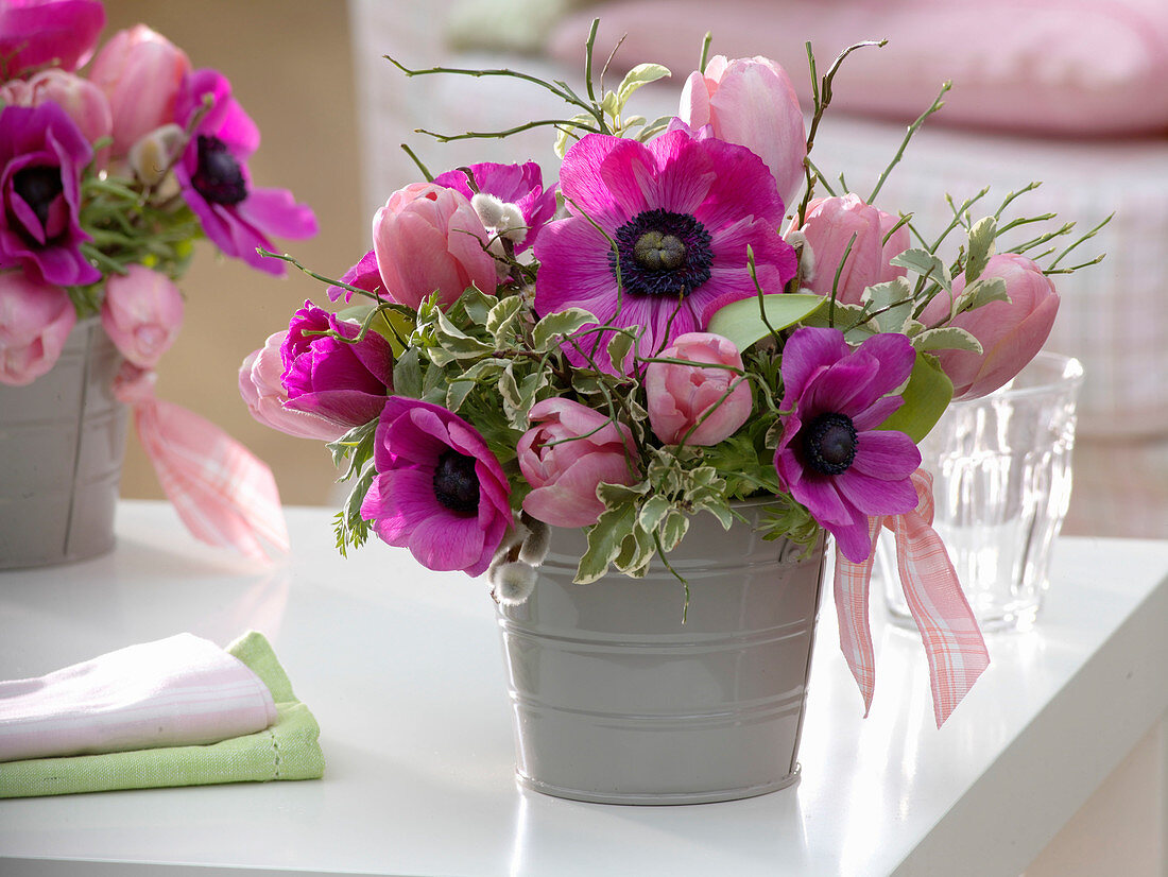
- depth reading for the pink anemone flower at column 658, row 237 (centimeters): 65.2
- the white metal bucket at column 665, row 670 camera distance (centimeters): 69.0
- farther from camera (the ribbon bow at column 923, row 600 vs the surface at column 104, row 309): surface at column 104, row 309
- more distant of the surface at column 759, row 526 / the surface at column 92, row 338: surface at column 92, row 338
